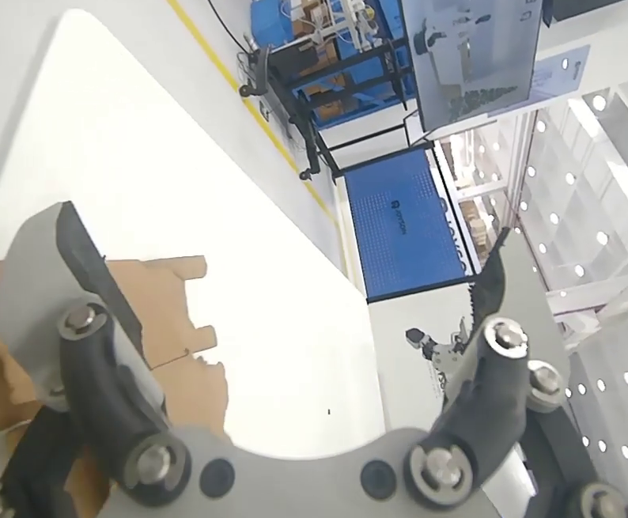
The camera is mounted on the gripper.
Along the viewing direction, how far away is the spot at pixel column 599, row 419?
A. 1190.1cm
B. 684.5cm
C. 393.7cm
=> B.
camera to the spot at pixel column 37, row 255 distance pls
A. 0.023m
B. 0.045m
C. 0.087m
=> C.
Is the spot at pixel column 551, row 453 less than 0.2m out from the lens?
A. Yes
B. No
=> A.
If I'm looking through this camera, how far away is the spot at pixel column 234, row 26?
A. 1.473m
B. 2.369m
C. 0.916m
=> B.
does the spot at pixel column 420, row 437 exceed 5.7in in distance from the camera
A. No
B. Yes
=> A.
